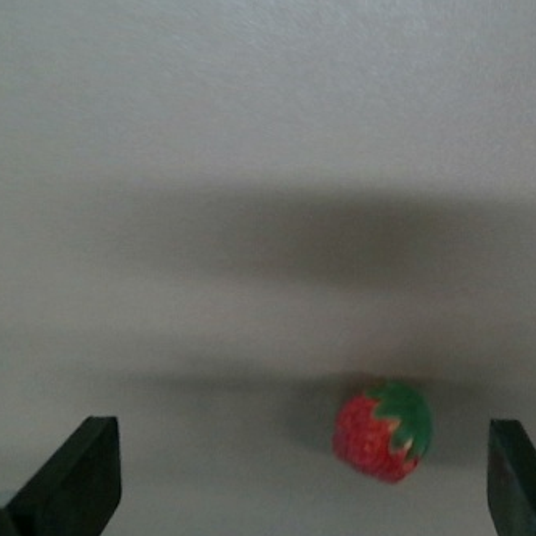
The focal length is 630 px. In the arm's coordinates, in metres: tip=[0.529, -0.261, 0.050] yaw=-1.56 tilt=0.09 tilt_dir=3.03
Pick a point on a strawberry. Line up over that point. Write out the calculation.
Strawberry: at (383, 427)
Going straight down, the gripper lands at: (317, 343)
Error right in the picture ≈ 0.022 m
Error up in the picture ≈ -0.018 m
Picture right, in the arm's axes = (cos(yaw), sin(yaw)) = (cos(-1.56), sin(-1.56)) = (0.011, -1.000)
Picture up, in the arm's axes = (-sin(yaw), cos(yaw)) = (1.000, 0.011)
Move = error right * picture right + error up * picture up = 0.022 * (0.011, -1.000) + (-0.018) * (1.000, 0.011) = (-0.018, -0.022) m
New position = tip + move = (0.529, -0.261) + (-0.018, -0.022) = (0.511, -0.283) m
Length of the move = sqrt((-0.018)^2 + (-0.022)^2) = 0.028 m
Lined up before moving (within 0.02 m)? 0.028 >= 0.02, so no
